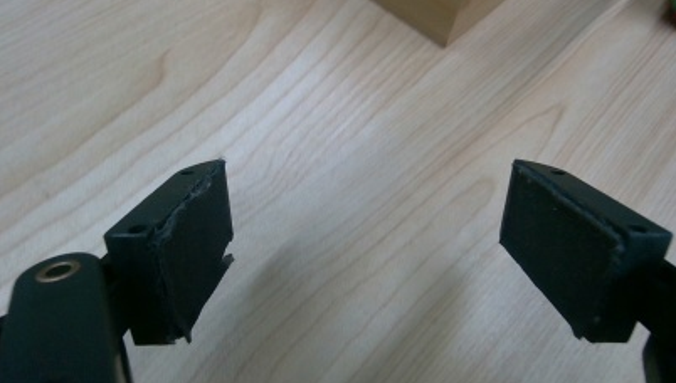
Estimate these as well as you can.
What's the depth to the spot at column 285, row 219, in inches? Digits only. 4.9
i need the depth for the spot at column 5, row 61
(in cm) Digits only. 15.1
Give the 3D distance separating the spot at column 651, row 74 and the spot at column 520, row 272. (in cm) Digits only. 11.5
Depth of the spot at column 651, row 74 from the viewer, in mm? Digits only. 155
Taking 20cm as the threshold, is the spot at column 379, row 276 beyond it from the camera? nope
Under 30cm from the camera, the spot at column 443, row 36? yep
